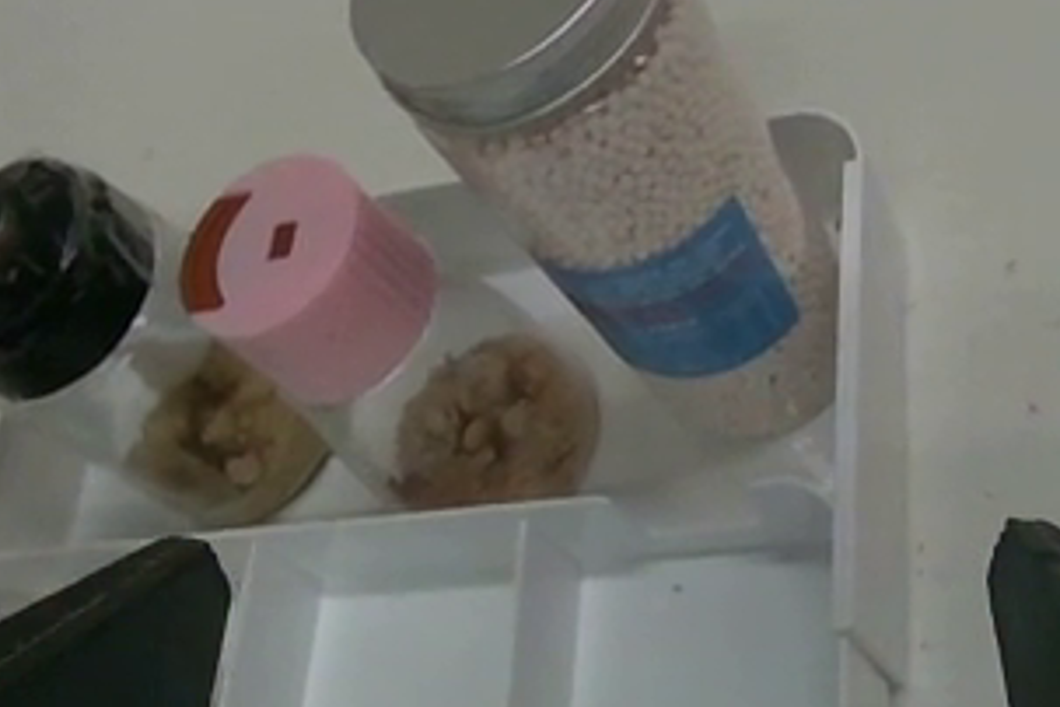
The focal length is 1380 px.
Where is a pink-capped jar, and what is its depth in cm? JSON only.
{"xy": [439, 390], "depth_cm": 32.2}
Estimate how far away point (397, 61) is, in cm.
24.3
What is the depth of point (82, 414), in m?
0.344
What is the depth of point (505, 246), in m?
0.401
